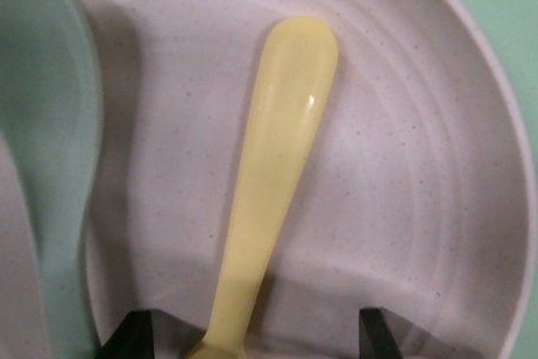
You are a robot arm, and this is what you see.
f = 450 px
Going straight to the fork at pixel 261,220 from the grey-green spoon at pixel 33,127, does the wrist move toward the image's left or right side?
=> Right
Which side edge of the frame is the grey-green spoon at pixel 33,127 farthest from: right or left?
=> Right
